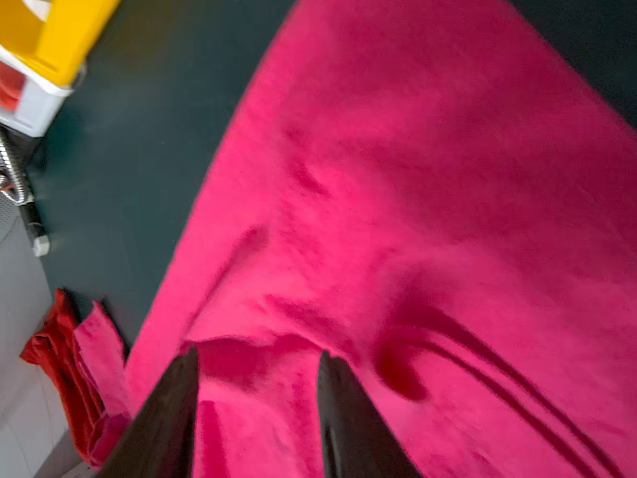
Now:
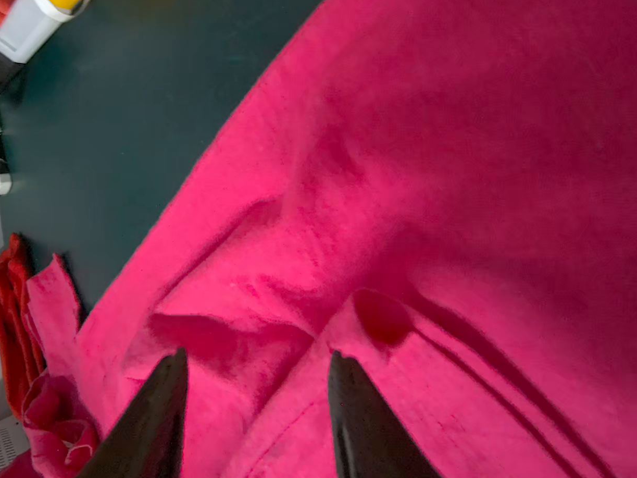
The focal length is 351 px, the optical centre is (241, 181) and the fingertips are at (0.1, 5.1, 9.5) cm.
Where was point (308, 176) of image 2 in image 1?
[283, 203]
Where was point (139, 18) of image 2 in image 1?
[129, 80]
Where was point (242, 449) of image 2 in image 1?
[279, 457]
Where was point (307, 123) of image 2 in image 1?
[274, 156]
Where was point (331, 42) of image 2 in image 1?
[281, 83]
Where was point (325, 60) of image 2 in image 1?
[279, 100]
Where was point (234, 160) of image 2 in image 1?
[224, 196]
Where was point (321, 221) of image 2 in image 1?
[302, 239]
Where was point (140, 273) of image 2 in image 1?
[168, 308]
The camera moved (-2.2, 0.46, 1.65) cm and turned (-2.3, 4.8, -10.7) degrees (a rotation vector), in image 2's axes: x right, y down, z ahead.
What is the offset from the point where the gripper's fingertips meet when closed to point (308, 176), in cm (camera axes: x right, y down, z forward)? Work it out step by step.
In image 1: (283, 203)
Lens distortion: small
Corrected for the turn = (283, 203) rotated by (2.3, -4.8, 10.7) degrees = (250, 193)
Shift in x = 250 − 308 = -58 px
Pixels from centre = 250 − 241 = 9 px
Depth = (focal length × move right − pixels from centre × move ahead) ÷ shift = (351 × (-2.2) − 9 × 1.65) ÷ (-58) = (-772.2 − 14.85) ÷ (-58) = -787.05 ÷ (-58) = 13.6 cm
Right of the camera = (x − centre x) × depth ÷ focal length = (308 − 241) × 13.6 ÷ 351 = 2.6 cm
Down from the camera = (y − centre y) × depth ÷ focal length = (176 − 181) × 13.6 ÷ 351 = -0.2 cm
From the fingertips = (right, down, depth) − fingertips = (2.6, -0.2, 13.6) − (0.1, 5.1, 9.5) = (2.5, -5.3, 4.1) cm
Is that point where the fingertips would close? no
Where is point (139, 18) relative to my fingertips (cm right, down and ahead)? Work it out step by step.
In image 1: (129, 80)
Lens distortion: small, but non-square pixels can throw off triangulation
Estimated depth ≈ 23.6 cm
Right of the camera ≈ -6.9 cm
Down from the camera ≈ -10.2 cm
From the fingertips = (right, down, depth) − fingertips = (-6.9, -10.2, 23.6) − (0.1, 5.1, 9.5) = (-7.0, -15.3, 14.1) cm
Is that point where the fingertips would close? no
